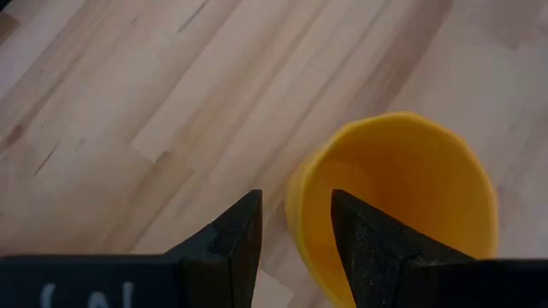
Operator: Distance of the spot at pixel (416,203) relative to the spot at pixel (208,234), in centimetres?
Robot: 14.0 centimetres
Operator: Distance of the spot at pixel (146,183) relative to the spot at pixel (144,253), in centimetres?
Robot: 4.9 centimetres
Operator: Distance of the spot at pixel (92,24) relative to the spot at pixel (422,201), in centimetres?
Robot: 26.0 centimetres
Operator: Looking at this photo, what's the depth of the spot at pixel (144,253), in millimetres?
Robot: 194 millimetres
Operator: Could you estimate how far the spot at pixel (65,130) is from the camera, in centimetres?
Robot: 19.7 centimetres
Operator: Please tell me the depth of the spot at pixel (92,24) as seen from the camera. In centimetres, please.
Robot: 20.6 centimetres
